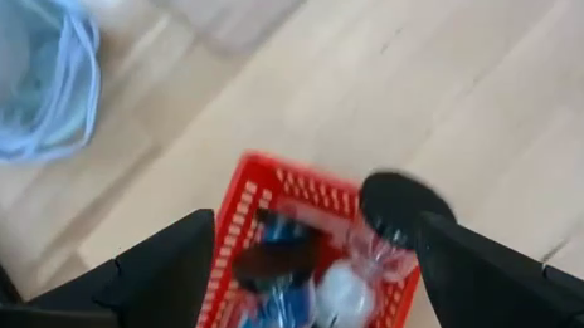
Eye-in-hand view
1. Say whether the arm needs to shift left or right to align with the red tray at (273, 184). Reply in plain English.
To bring the tool in line with the red tray, nudge it left.
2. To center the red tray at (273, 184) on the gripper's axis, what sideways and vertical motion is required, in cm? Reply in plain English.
In the end effector's frame, pointing the fingers straight at the red tray at (273, 184) calls for a shift of 1.2 centimeters left and 4.8 centimeters down.
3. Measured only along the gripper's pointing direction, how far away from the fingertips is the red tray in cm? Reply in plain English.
The axial distance from the jaws to the red tray is 13.9 centimeters.
